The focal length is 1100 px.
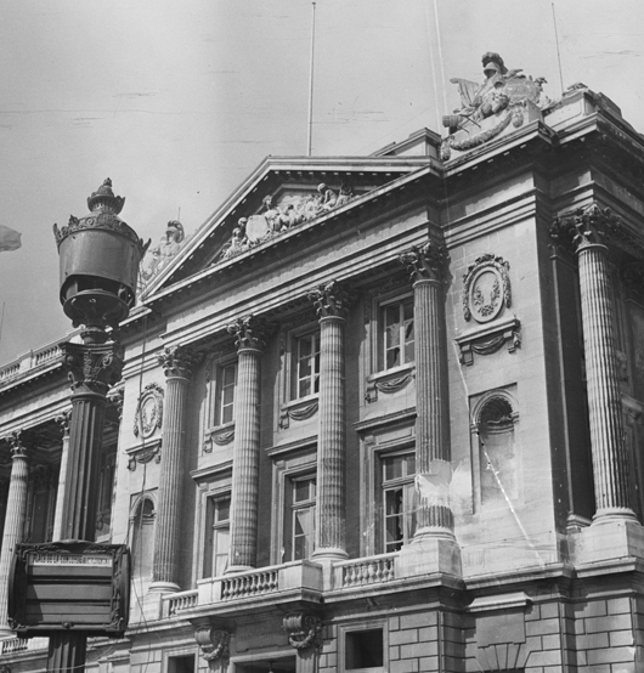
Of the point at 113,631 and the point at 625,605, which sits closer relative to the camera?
the point at 113,631

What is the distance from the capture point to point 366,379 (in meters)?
26.1

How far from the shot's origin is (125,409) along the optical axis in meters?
31.3

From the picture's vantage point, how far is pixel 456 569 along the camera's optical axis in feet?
72.8

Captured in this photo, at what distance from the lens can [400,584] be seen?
2216cm

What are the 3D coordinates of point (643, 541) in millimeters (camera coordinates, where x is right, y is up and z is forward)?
(6198, -3948, 21051)

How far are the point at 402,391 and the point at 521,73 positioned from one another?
24.6 ft

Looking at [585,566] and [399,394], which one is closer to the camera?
[585,566]

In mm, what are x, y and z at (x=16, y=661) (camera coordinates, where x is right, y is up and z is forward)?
(-9709, -10325, 34682)

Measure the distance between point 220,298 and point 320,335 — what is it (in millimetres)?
3200

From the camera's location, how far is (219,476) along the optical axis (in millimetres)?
28262

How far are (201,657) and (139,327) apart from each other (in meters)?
9.67

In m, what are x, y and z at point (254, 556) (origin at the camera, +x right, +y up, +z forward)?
(-1.62, -5.30, 26.28)

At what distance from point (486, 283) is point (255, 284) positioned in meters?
6.57

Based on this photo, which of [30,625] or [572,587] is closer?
[30,625]

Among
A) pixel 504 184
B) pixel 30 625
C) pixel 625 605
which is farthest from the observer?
pixel 504 184

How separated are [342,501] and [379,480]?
994 millimetres

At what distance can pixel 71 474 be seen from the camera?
1414 cm

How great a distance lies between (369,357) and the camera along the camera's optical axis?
26256mm

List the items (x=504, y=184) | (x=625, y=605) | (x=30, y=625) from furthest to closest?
(x=504, y=184) > (x=625, y=605) > (x=30, y=625)

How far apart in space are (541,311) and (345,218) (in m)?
5.68

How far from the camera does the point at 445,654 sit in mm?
21529

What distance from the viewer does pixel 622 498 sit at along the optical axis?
21462 mm
